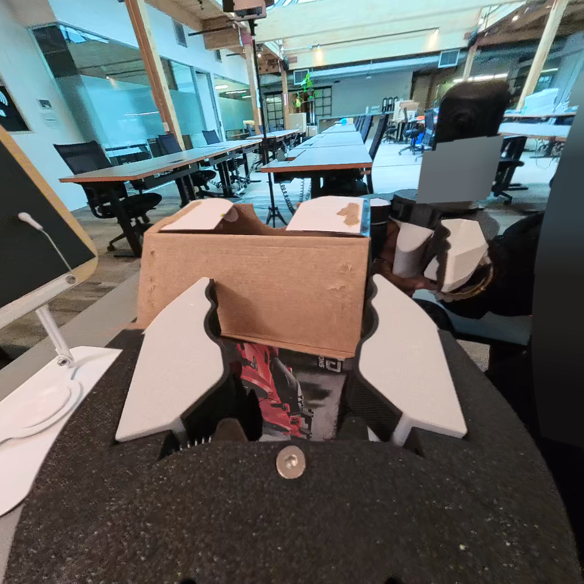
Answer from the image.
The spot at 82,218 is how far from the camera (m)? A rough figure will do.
3.9 m
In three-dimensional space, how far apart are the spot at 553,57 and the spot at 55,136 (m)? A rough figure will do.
9.5 m
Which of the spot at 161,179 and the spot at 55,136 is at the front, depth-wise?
the spot at 161,179
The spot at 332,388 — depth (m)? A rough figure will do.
0.2 m
